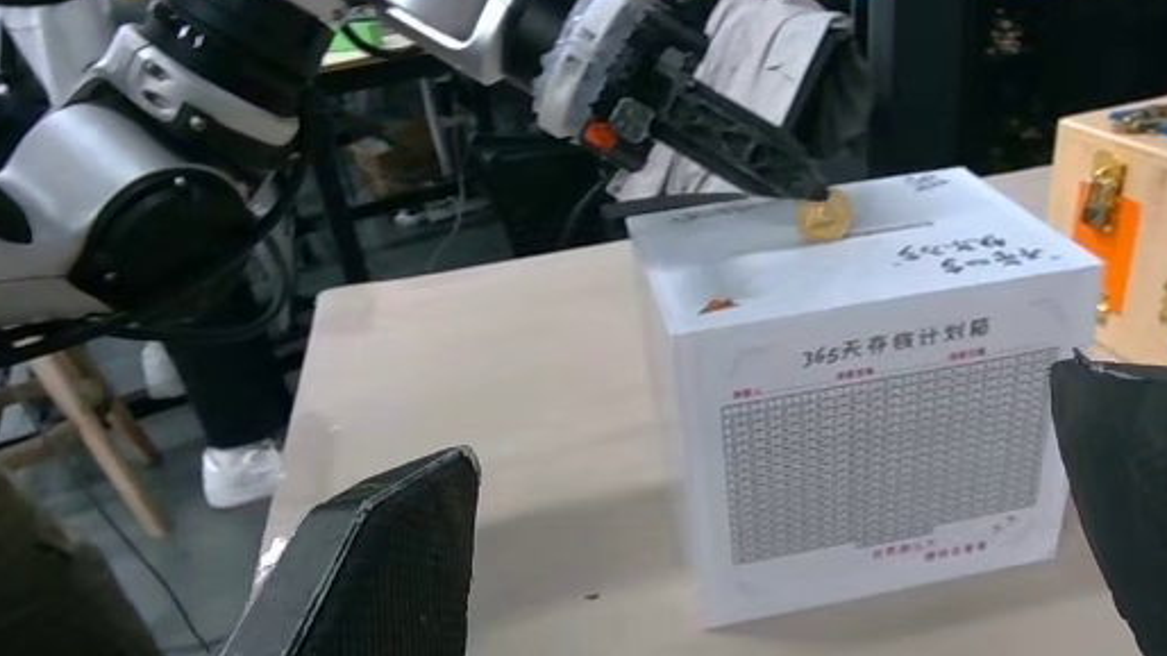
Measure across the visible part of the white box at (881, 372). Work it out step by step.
Real size ≈ 17.6 cm
Endpoints: (850, 188), (919, 586)
Size in the image = √((919 − 850)² + (586 − 188)²) = 404 px
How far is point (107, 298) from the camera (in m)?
0.330
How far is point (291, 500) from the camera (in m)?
0.454
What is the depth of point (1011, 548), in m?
0.375
